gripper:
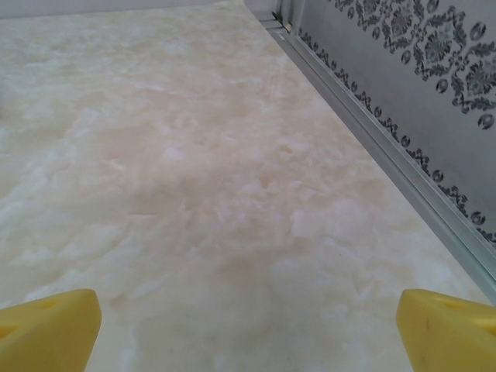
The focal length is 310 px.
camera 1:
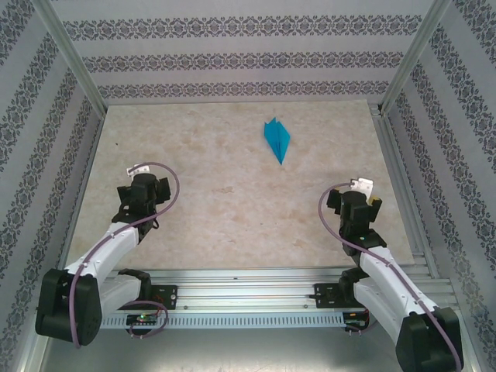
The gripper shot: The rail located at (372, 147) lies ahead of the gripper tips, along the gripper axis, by 24.8 cm.
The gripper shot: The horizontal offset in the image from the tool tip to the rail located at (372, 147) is 13.5 cm to the right.
